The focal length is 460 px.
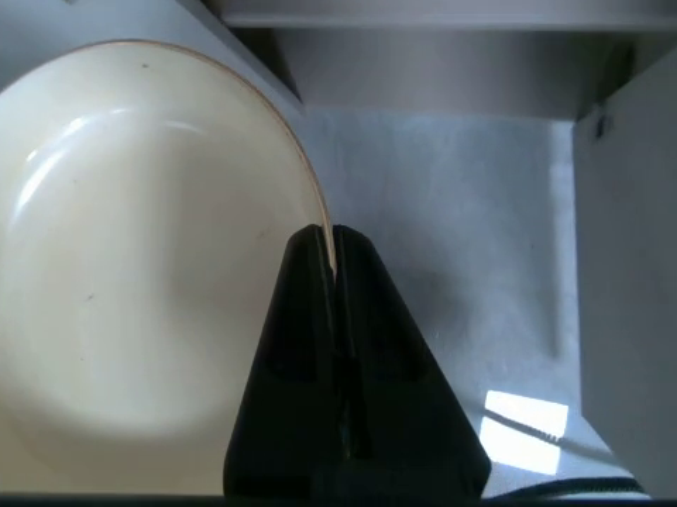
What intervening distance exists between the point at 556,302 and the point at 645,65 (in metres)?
0.40

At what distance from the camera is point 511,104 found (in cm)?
66.2

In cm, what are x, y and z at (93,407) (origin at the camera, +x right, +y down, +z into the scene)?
(-8.2, 5.2, 14.7)

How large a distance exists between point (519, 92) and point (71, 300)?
2.147 feet

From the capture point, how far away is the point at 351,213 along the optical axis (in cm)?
84.3

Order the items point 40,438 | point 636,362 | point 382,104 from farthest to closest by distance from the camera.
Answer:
point 382,104 → point 636,362 → point 40,438

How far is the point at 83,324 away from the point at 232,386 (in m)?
0.06

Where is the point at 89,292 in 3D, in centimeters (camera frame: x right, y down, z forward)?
(-8.6, 1.3, 15.2)

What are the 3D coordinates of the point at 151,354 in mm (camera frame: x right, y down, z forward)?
(-63, 34, 151)

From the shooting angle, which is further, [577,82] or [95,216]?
[577,82]

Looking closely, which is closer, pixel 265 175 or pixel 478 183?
pixel 265 175

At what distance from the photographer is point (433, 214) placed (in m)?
0.81

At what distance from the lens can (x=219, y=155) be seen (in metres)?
0.15

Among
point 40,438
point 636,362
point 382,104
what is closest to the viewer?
point 40,438

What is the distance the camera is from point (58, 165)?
0.15 meters

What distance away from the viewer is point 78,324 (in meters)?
0.15

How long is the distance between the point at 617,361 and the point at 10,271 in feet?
1.87

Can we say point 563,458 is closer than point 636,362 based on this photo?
No

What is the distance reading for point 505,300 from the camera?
0.79 m

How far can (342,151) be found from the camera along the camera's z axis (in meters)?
0.84

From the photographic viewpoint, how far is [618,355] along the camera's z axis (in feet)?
1.72

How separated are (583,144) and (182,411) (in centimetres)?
61.8

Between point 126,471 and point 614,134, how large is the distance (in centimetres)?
55.7
